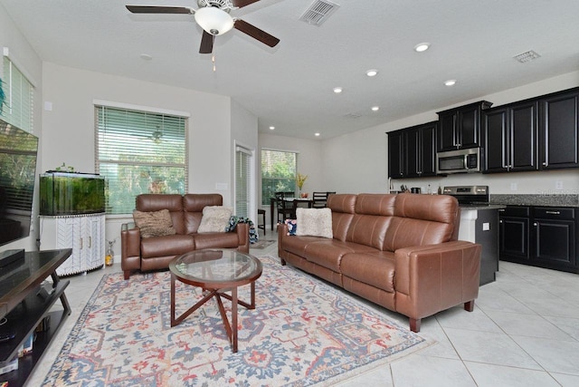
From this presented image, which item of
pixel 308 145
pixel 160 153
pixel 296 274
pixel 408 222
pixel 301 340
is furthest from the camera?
pixel 308 145

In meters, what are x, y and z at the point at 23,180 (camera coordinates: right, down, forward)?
(-2.01, -0.10, 1.97)

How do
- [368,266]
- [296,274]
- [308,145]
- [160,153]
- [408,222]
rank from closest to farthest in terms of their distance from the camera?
[368,266], [408,222], [296,274], [160,153], [308,145]

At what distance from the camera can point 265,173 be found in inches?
283

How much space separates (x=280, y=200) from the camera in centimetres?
644

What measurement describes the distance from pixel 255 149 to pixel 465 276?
175 inches

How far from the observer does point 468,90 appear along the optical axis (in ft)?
13.6

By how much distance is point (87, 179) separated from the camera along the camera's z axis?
10.6 feet

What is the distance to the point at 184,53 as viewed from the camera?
10.2ft

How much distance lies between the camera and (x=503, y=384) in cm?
136

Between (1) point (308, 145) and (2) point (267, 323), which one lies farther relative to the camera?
(1) point (308, 145)

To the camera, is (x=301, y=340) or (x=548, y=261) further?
(x=548, y=261)

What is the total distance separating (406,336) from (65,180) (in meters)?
3.84

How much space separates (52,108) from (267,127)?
4071mm

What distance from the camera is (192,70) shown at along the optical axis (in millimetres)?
3555

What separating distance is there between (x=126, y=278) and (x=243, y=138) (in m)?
3.13

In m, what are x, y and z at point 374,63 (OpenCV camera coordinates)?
(1.07, -1.64, 3.29)

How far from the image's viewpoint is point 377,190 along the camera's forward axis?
6.22 meters

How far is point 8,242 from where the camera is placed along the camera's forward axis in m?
1.82

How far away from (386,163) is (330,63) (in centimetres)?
330

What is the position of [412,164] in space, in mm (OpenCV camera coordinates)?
(2473, -580, 5215)

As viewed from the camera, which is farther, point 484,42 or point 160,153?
point 160,153

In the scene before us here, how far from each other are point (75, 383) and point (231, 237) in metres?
2.24
